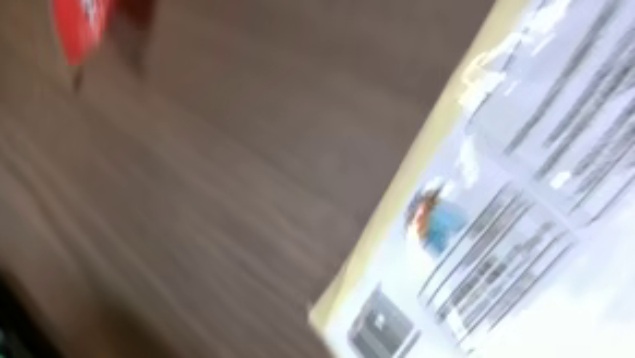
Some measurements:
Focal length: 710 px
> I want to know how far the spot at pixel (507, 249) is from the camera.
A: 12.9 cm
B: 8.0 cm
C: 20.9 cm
C
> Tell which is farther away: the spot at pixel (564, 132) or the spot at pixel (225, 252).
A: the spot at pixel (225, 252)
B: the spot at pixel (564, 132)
A
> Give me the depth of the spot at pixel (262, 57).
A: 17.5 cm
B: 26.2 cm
B
